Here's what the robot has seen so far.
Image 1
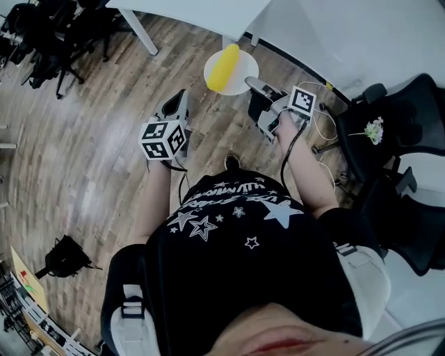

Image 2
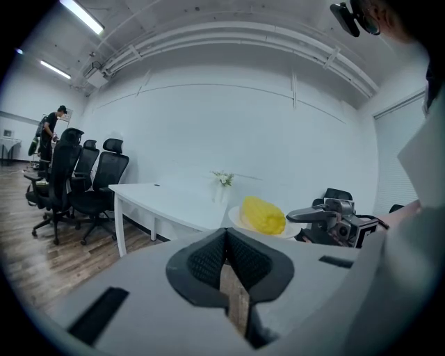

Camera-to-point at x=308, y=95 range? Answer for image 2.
Somewhere near 101.6 cm.
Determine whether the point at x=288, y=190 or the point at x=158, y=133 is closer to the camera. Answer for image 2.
The point at x=288, y=190.
